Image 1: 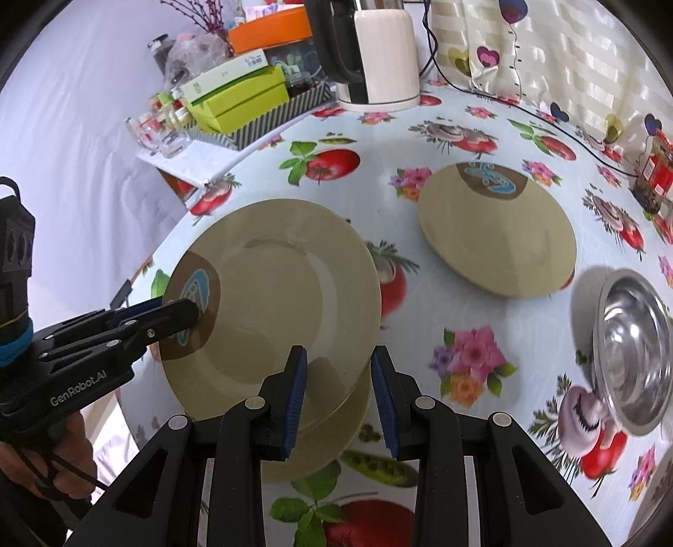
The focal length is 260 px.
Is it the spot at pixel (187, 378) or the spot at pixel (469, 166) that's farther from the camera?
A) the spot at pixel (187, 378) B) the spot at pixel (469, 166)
B
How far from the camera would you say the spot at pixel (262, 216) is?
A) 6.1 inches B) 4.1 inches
A
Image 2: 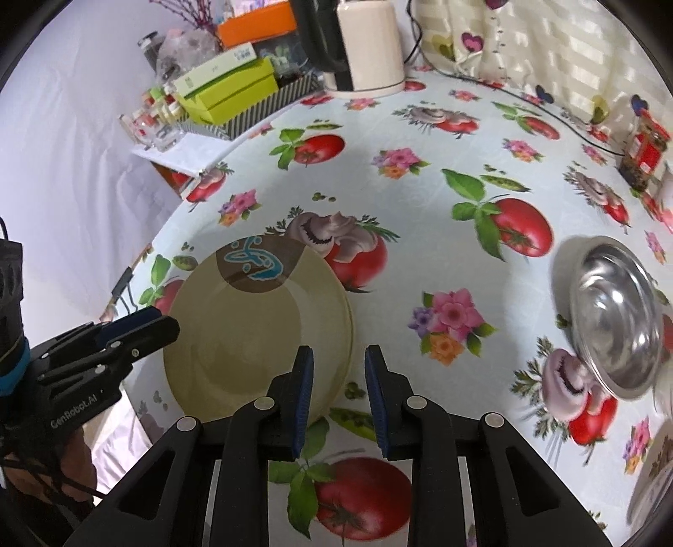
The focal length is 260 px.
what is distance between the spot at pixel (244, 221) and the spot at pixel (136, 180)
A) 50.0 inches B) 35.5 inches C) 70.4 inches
B
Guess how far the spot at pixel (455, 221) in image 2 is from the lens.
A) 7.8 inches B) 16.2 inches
A
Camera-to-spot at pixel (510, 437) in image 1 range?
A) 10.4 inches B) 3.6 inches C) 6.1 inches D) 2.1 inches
D
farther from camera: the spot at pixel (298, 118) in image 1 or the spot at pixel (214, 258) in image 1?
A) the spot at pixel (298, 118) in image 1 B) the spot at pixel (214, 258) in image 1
A
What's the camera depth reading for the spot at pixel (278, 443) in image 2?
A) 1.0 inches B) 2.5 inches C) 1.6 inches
B
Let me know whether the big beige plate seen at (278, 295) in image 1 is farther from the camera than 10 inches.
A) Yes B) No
B
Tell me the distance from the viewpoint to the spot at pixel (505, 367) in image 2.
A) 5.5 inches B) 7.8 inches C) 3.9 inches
A
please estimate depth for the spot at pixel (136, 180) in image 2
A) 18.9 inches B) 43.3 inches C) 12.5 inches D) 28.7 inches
D
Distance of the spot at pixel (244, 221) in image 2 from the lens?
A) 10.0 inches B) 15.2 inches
A
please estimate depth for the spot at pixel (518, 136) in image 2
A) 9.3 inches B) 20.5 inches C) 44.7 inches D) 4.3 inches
A
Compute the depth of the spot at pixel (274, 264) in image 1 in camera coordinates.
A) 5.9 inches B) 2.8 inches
A
